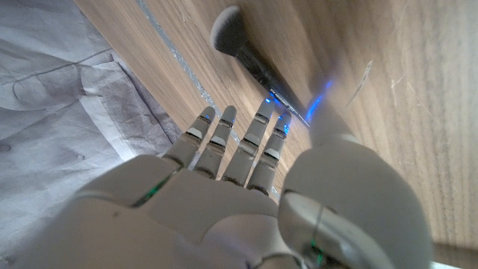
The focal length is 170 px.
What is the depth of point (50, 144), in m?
0.339
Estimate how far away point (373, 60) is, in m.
0.103
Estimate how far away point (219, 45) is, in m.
0.144
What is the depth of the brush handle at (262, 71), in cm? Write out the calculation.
Actual span ≈ 8.3 cm
Opposite edges: (240, 48), (303, 115)
Span in the image = √((303 - 240)² + (115 - 48)²) = 92 px
Depth = focal length · actual span / span in the image = 170 · 8.3 / 92 = 15.3 cm
